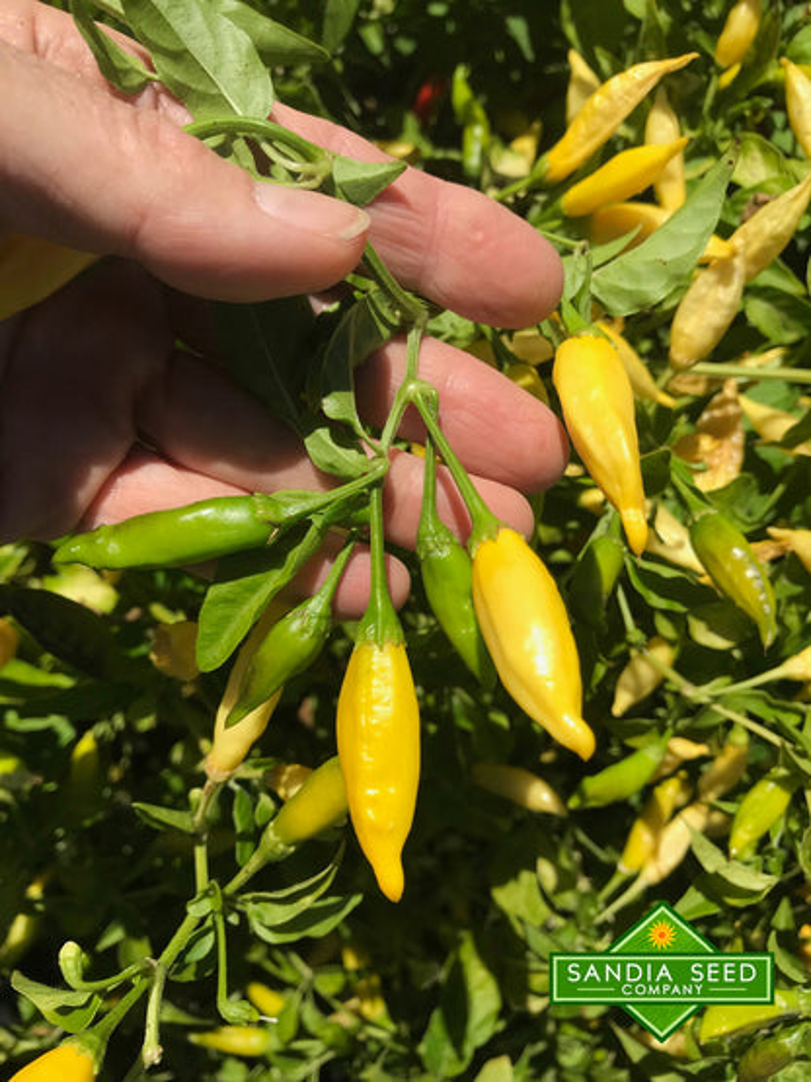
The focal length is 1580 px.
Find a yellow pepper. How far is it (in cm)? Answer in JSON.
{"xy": [381, 755], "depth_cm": 25.1}
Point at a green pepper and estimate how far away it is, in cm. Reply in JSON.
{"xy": [449, 579], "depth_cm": 26.4}
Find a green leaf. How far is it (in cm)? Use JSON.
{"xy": [665, 250], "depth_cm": 28.1}
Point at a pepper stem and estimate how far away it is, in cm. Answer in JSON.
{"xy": [459, 476], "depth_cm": 26.8}
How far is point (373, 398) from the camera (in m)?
0.304
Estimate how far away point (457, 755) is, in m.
0.344
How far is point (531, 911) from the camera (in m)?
0.338
